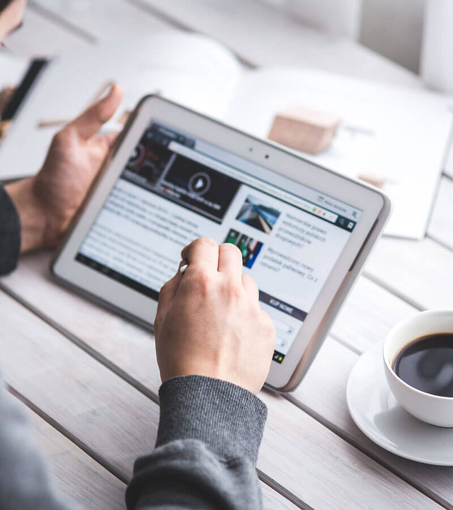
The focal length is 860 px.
How far does the gray knit cuff @ x=211, y=415 lie from the point of view of this shot?
=> 614 mm
Where along the depth axis is the tablet @ x=228, y=207, counting from the camera?
=> 759 mm
I want to know how far point x=209, y=404 is from the camera.
=> 617 mm
How far is the tablet @ x=228, y=207 from the gray knit cuff @ x=211, y=415?
=> 214 mm
the camera and point x=294, y=409 less than 350 mm apart? Return a boolean.
=> false
Give me the range from the camera to point x=297, y=419.
=> 706 mm
Camera-to-point x=334, y=260 range?
=> 722 mm
So how far is point x=297, y=419 from point x=334, y=260?
=> 134 mm
